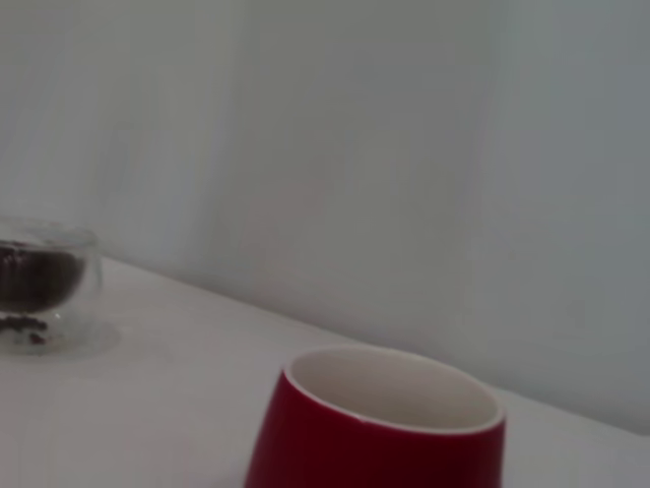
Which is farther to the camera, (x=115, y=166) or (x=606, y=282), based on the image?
(x=115, y=166)

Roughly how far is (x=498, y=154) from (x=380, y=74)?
0.399 feet

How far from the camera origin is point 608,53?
1.498 ft

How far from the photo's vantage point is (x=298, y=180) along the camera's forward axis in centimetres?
57.2

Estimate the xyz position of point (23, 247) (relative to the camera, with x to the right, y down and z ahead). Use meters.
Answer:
(-0.190, 0.001, 0.383)

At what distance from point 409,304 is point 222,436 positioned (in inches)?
9.37

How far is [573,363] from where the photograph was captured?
0.481 m

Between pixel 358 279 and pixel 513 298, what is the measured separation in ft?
0.444

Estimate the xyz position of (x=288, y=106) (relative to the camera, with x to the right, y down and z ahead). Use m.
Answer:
(-0.040, -0.128, 0.568)

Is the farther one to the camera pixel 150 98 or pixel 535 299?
pixel 150 98

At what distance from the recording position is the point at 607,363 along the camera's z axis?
0.471 m

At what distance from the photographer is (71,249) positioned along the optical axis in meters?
0.403

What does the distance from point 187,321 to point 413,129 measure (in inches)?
9.87

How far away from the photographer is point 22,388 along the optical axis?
0.356m

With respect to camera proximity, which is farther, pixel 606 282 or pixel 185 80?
pixel 185 80

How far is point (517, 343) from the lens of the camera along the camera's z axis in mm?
498

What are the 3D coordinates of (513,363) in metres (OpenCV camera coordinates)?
(0.147, 0.095, 0.500)

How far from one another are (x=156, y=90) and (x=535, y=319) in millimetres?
431

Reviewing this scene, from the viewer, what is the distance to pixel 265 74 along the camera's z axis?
1.888 ft

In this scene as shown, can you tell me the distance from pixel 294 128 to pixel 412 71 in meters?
0.121

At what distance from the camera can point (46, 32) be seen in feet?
2.310
